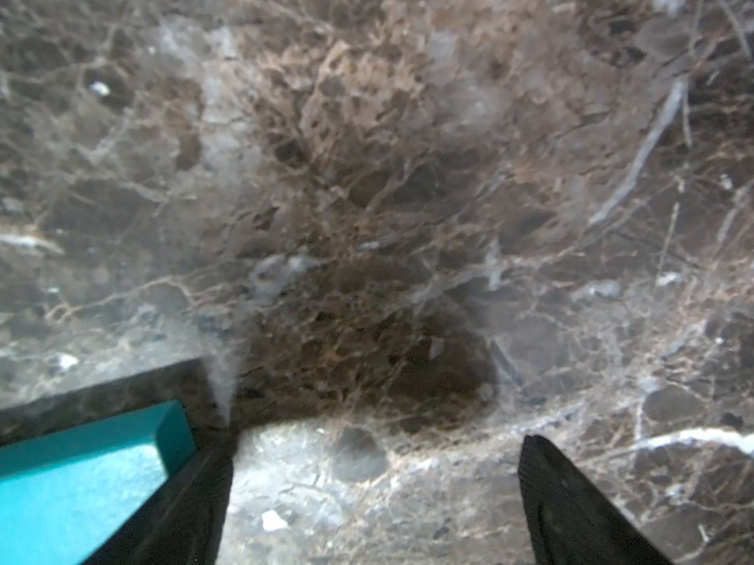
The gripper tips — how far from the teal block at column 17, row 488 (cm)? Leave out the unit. 8.0
